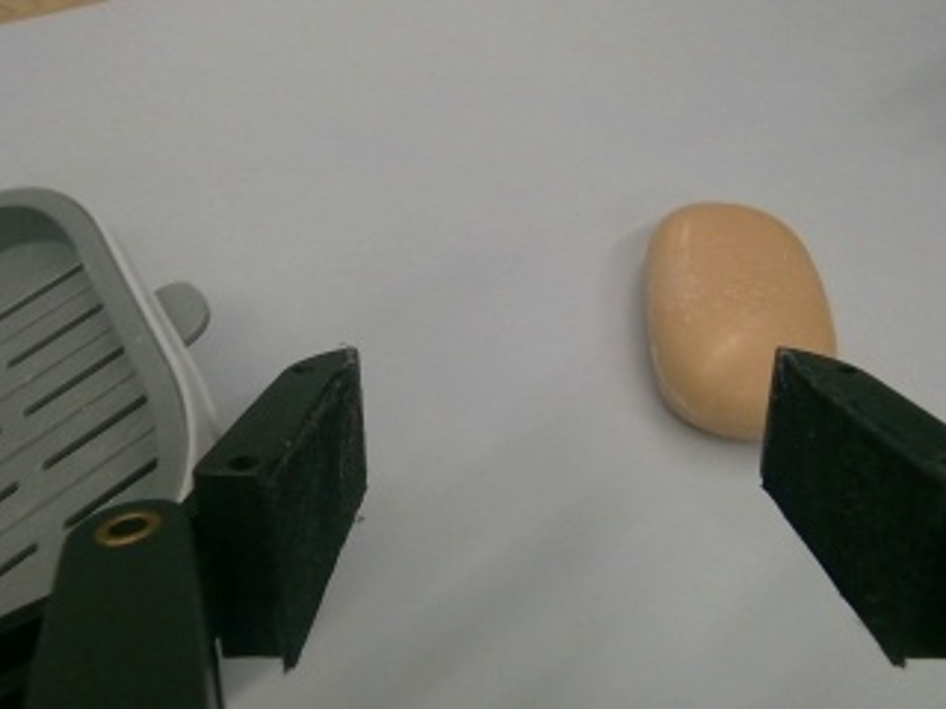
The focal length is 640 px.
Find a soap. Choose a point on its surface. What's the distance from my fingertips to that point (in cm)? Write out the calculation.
Where the fingertips would meet: pixel (551, 397), depth ≈ 11.4 cm
Soap: pixel (740, 314), depth ≈ 18.8 cm
Ahead = object depth - fingertip depth = 18.8 - 11.4 = 7.4 cm
Right of the fingertips ≈ 6.2 cm
Down from the fingertips ≈ -1.9 cm
Straight-line distance = √(ahead² + right² + down²) = √(7.4² + 6.2² + (-1.9)²) = 9.8 cm
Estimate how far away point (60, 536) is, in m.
0.13
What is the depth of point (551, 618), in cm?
15.8
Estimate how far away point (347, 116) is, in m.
0.28
